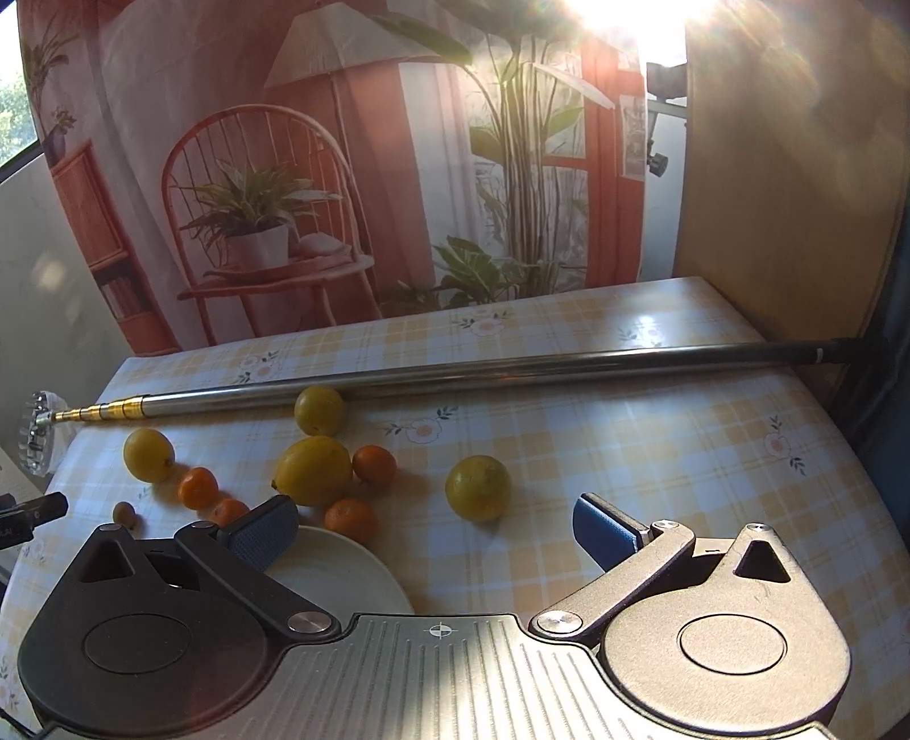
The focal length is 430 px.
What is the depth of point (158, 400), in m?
0.437
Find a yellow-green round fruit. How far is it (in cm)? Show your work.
Position in the image: (478, 484)
Endpoints: (478, 455), (478, 522)
Span in pixels = 522 - 455 = 67 px
Real span ≈ 4.7 cm
Distance from the camera = focal length · real span / span in pixels = 430 · 4.7 / 67 = 30.2 cm
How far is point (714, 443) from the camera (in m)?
0.311
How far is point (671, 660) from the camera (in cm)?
4.5
